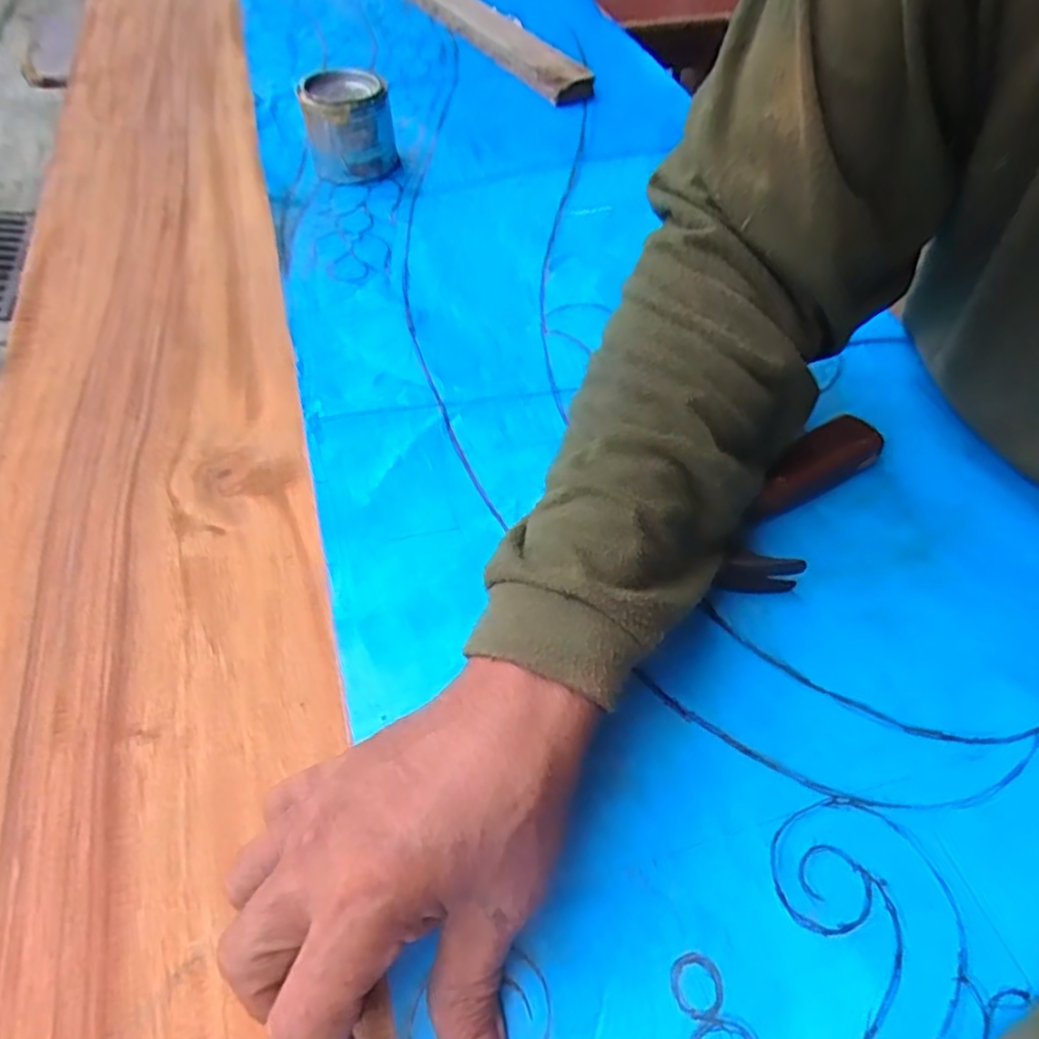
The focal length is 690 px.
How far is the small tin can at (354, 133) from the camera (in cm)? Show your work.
Opposite edges: (338, 68), (358, 183)
Actual size ≈ 9.7 cm
Size in the image = sqrt((358 - 338)^2 + (183 - 68)^2) = 117 px
Depth = focal length * actual size / size in the image = 690 * 9.7 / 117 = 57.2 cm
